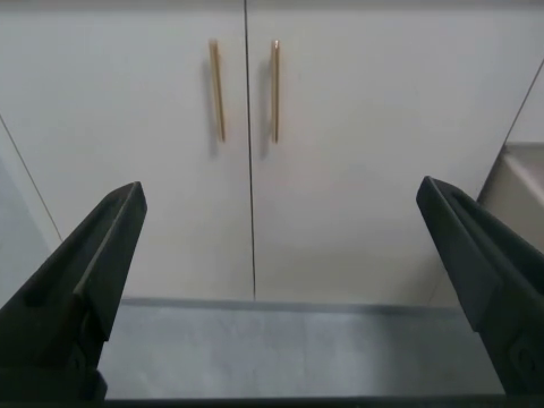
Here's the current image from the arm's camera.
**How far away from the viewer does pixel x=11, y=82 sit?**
around 54.4 cm

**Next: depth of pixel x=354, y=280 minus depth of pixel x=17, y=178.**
around 18.6 cm

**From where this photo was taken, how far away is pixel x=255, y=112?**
around 57.4 cm

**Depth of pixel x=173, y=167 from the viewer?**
around 64.8 cm

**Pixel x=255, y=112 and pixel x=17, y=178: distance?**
around 47.7 cm

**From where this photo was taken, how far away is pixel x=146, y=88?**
around 55.0 cm

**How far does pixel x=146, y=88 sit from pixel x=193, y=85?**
around 7.3 cm

